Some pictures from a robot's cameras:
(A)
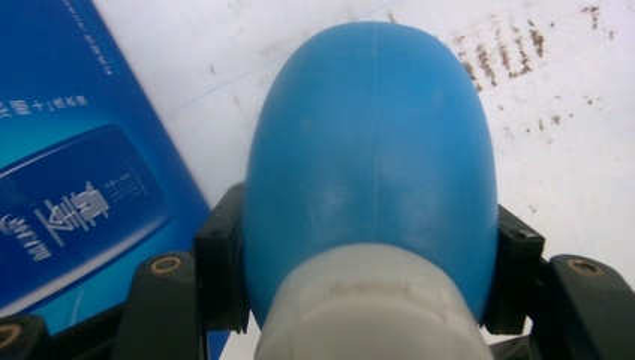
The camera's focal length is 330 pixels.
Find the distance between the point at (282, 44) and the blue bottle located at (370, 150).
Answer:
Straight line: 17.5 cm.
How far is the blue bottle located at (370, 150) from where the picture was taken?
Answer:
Depth: 7.0 cm.
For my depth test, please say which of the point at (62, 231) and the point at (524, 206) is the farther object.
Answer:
The point at (524, 206) sits farther back.
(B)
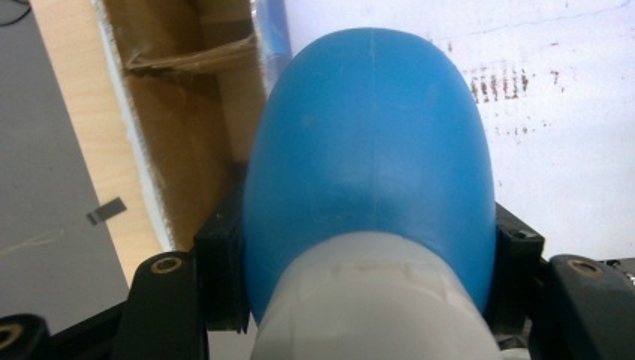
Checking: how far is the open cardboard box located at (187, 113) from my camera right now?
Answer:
Roughly 30.6 cm.
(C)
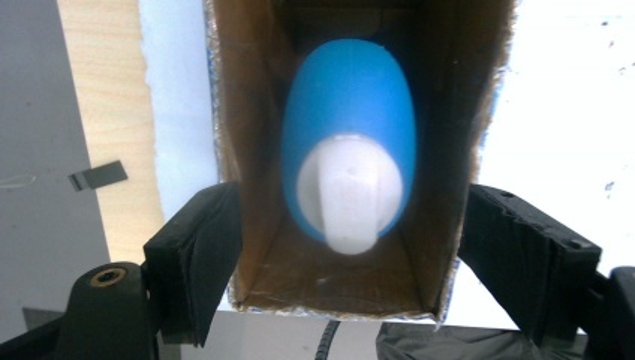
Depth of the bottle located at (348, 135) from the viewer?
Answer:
10.1 cm from the camera.
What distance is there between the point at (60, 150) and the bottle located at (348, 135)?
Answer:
Looks like 122.2 cm.
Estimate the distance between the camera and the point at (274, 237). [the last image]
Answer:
Depth: 20.2 cm.
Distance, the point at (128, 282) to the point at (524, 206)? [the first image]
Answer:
roughly 27.0 cm
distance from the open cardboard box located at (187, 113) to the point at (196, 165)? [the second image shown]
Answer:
approx 5.0 cm
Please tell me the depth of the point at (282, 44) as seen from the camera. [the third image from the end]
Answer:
I'd estimate 21.9 cm.
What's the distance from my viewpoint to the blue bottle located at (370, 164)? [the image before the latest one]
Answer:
About 6.9 cm from the camera.
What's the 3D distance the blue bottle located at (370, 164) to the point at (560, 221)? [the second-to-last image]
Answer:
Roughly 45.5 cm.
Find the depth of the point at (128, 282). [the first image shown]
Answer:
It's about 16.3 cm away.
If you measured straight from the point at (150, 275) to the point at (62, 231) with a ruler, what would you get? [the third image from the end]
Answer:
Approximately 10.8 cm.
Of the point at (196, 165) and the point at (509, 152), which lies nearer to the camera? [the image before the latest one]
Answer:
The point at (196, 165) is the nearer one.
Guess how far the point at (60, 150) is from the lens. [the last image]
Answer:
Somewhere near 100.9 cm.
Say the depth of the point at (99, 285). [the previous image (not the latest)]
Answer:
I'd say 125.3 cm.
